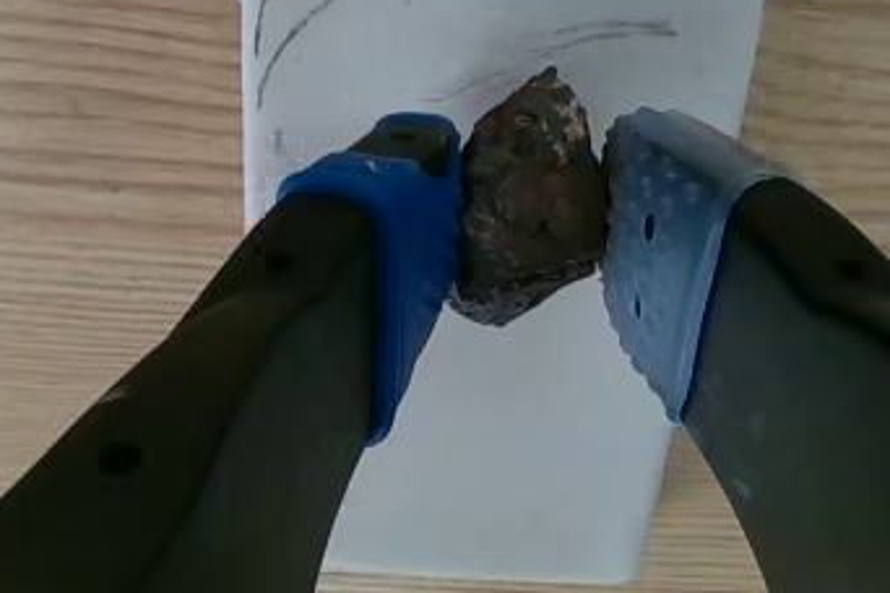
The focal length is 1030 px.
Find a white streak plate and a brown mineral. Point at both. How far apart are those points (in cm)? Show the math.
White streak plate: pixel (456, 3), depth ~ 11.9 cm
Brown mineral: pixel (529, 193), depth ~ 13.4 cm
Offset in the image plane ~ 2.5 cm
Depth offset = 13.4 - 11.9 = 1.5 cm
Total distance = sqrt(offset in the image plane**2 + depth offset**2) = sqrt(2.5**2 + 1.5**2) = 2.9 cm
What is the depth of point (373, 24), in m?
0.119
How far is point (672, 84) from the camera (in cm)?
12.4
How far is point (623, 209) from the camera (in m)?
0.132
